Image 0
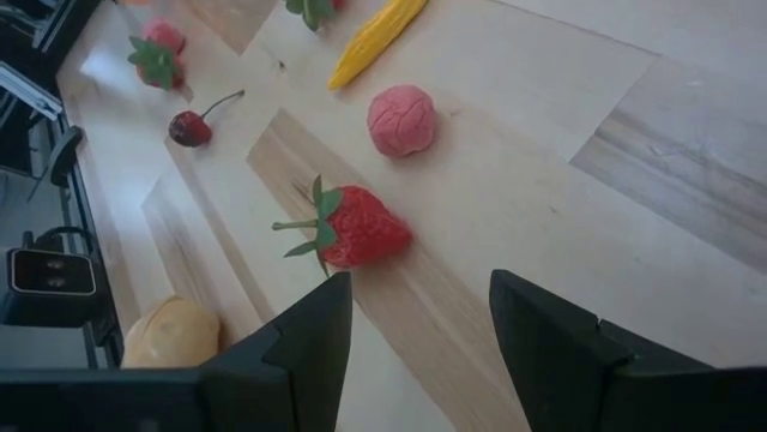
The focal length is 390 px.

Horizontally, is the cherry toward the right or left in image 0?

left

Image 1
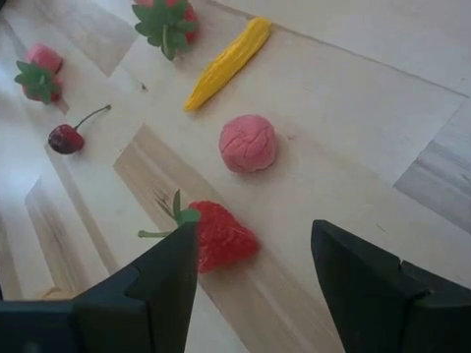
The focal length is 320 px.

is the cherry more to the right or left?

left

